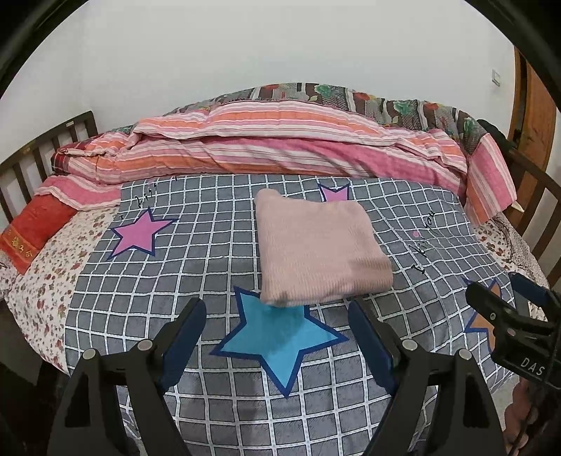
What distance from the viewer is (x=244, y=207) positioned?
49.5 centimetres

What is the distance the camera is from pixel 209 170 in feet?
1.79

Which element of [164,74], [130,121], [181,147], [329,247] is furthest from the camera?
[130,121]

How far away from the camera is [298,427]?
0.19 m

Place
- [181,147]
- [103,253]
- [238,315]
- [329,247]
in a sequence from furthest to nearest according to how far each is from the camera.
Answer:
[181,147] → [103,253] → [329,247] → [238,315]

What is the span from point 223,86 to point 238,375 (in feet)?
2.78

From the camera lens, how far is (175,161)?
20.88 inches

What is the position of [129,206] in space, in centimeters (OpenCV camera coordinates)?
(-40.1, -10.2, 48.1)

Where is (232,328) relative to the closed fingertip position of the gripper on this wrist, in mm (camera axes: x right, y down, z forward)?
(-60, 78, 136)

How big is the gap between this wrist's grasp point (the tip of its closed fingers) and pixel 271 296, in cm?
14.3

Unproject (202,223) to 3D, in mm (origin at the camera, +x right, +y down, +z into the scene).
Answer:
(-162, -44, 446)

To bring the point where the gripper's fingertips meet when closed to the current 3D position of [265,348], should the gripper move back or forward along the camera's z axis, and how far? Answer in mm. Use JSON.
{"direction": "forward", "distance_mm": 119}

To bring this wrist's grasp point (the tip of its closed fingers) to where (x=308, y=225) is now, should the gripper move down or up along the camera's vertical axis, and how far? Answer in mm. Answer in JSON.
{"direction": "up", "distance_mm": 67}

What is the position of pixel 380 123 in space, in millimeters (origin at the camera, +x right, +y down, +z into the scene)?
(333, -389, 560)

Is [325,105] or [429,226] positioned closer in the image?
[429,226]

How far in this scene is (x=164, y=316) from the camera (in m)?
0.27

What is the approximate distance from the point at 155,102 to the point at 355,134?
811 millimetres

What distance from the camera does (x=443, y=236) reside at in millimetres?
420

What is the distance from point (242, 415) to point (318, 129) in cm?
59.4

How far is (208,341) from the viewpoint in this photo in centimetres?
25.3

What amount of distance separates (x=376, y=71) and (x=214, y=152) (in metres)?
0.62

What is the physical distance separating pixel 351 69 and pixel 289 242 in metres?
0.66

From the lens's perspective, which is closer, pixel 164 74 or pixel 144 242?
pixel 144 242

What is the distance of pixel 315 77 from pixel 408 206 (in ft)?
1.69

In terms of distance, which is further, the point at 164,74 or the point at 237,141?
the point at 164,74

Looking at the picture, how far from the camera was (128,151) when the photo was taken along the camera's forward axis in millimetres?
530

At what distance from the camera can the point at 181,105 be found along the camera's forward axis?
0.67m
